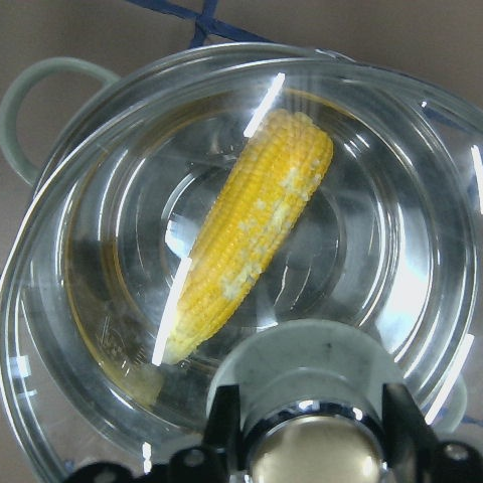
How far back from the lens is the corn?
25.5cm.
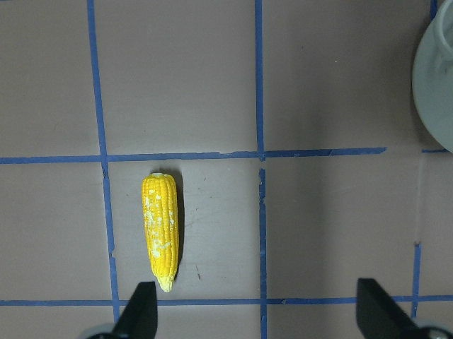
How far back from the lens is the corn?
45.3cm.
